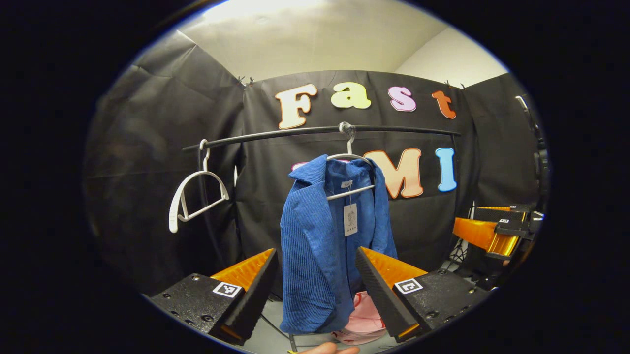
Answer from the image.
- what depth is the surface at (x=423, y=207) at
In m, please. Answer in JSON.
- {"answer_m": 0.702}
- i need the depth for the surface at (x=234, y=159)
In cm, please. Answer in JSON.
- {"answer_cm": 79.3}
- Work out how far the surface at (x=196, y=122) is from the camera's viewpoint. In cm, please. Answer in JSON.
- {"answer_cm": 48.1}
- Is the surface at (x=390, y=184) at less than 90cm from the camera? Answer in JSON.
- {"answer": true}
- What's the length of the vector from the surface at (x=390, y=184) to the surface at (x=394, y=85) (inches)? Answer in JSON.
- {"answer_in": 28.5}
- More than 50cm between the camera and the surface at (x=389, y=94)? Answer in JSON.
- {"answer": true}
